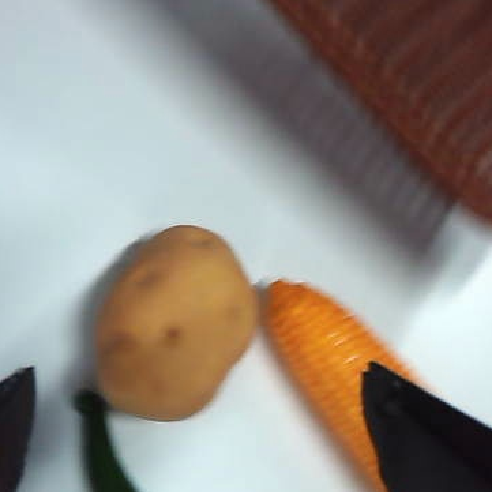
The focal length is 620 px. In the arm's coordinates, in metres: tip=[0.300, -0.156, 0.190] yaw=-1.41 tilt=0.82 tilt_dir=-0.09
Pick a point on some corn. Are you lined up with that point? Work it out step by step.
Corn: at (325, 348)
Where the gripper would land if lowered vertically: (106, 472)
Gap right in the image ≈ 0.093 m
Gap up in the image ≈ 0.053 m
Image right, in the arm's axes = (cos(yaw), sin(yaw)) = (cos(-1.41), sin(-1.41)) = (0.160, -0.987)
Image up, in the arm's axes = (-sin(yaw), cos(yaw)) = (0.987, 0.160)
Move = gap right × image right + gap up × image up = 0.093 × (0.160, -0.987) + 0.053 × (0.987, 0.160) = (0.067, -0.083) m
New position = tip + move = (0.300, -0.156) + (0.067, -0.083) = (0.367, -0.239) m
Length of the move = √(0.067² + (-0.083)²) = 0.107 m
Lined up (within 0.02 m)? 0.107 ≥ 0.02, so no
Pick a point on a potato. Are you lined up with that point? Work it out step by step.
Potato: at (177, 320)
Where the gripper would land if lowered vertically: (106, 472)
Gap right in the image ≈ 0.019 m
Gap up in the image ≈ 0.054 m
Image right, in the arm's axes = (cos(yaw), sin(yaw)) = (cos(-1.41), sin(-1.41)) = (0.160, -0.987)
Image up, in the arm's axes = (-sin(yaw), cos(yaw)) = (0.987, 0.160)
Move = gap right × image right + gap up × image up = 0.019 × (0.160, -0.987) + 0.054 × (0.987, 0.160) = (0.056, -0.010) m
New position = tip + move = (0.300, -0.156) + (0.056, -0.010) = (0.356, -0.166) m
Length of the move = √(0.056² + (-0.010)²) = 0.057 m
Lined up (within 0.02 m)? 0.057 ≥ 0.02, so no
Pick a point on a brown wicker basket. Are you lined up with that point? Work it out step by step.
Brown wicker basket: at (483, 41)
Where the gripper would land if lowered vertically: (106, 472)
Gap right in the image ≈ 0.190 m
Gap up in the image ≈ 0.230 m
Image right, in the arm's axes = (cos(yaw), sin(yaw)) = (cos(-1.41), sin(-1.41)) = (0.160, -0.987)
Image up, in the arm's axes = (-sin(yaw), cos(yaw)) = (0.987, 0.160)
Move = gap right × image right + gap up × image up = 0.190 × (0.160, -0.987) + 0.230 × (0.987, 0.160) = (0.257, -0.151) m
New position = tip + move = (0.300, -0.156) + (0.257, -0.151) = (0.557, -0.307) m
Length of the move = √(0.257² + (-0.151)²) = 0.298 m
Lined up (within 0.02 m)? 0.298 ≥ 0.02, so no
